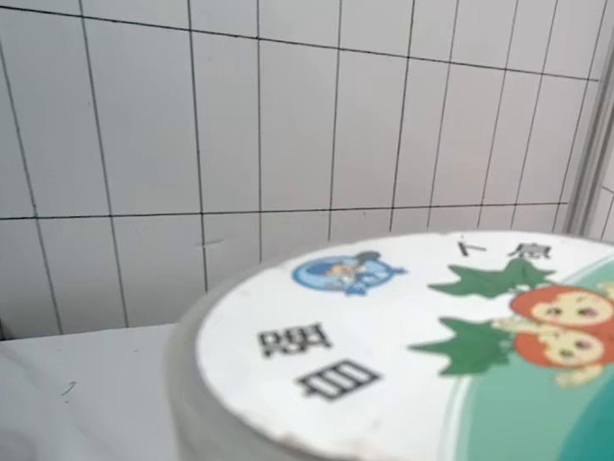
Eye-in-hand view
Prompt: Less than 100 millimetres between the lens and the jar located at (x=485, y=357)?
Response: yes

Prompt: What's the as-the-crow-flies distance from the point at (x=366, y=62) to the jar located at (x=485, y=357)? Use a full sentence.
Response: The vector from the point at (x=366, y=62) to the jar located at (x=485, y=357) has a length of 648 millimetres.

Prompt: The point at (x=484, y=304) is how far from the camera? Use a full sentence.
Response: Looking through the camera, the point at (x=484, y=304) is about 79 millimetres away.

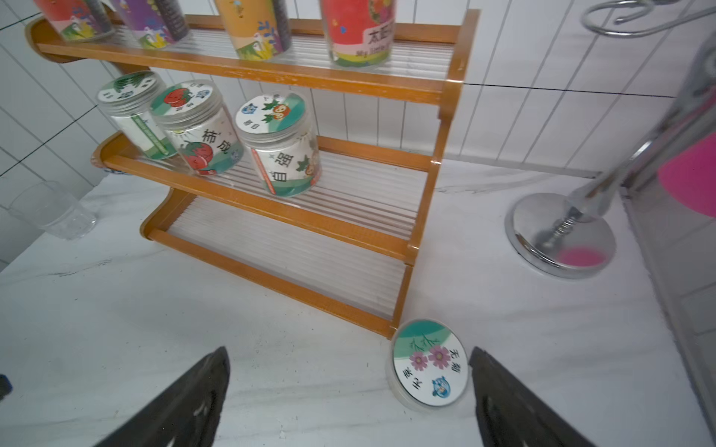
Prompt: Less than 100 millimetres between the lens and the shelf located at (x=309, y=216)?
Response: no

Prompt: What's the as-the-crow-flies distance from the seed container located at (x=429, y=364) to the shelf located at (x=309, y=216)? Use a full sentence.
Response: The vector from the seed container located at (x=429, y=364) to the shelf located at (x=309, y=216) has a length of 196 millimetres.

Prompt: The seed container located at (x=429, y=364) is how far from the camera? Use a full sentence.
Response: Looking through the camera, the seed container located at (x=429, y=364) is about 260 millimetres away.

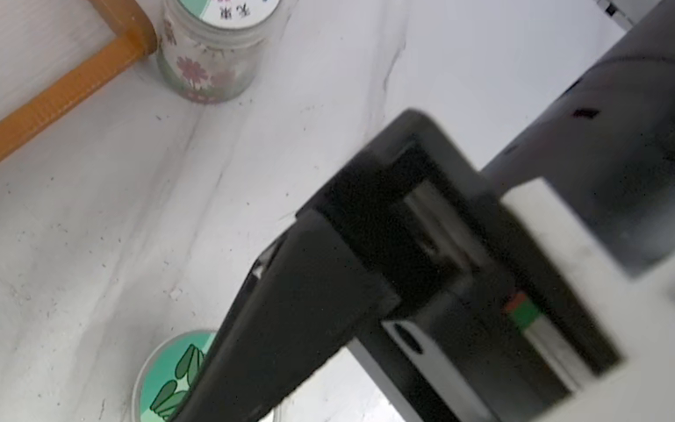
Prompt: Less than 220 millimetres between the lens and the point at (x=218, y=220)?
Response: no

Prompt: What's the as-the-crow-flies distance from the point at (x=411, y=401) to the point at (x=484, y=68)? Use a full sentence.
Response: The vector from the point at (x=411, y=401) to the point at (x=484, y=68) has a length of 441 millimetres.

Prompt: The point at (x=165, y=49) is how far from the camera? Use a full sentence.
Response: Looking through the camera, the point at (x=165, y=49) is about 409 millimetres away.

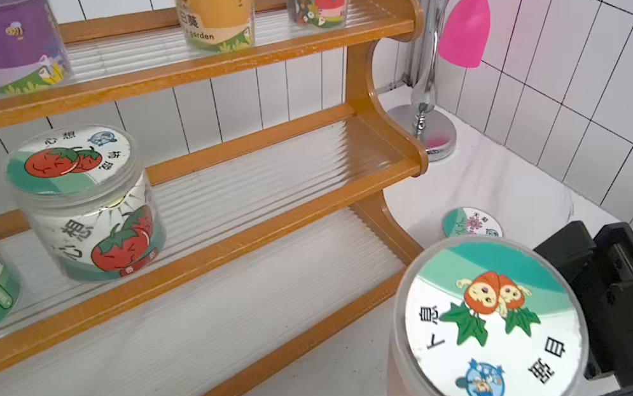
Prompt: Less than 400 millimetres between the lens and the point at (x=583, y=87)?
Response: no

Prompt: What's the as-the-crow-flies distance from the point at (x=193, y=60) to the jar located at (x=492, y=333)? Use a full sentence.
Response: The vector from the point at (x=193, y=60) to the jar located at (x=492, y=333) has a length of 282 millimetres.

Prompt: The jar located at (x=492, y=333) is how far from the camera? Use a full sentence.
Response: Looking through the camera, the jar located at (x=492, y=333) is about 160 millimetres away.

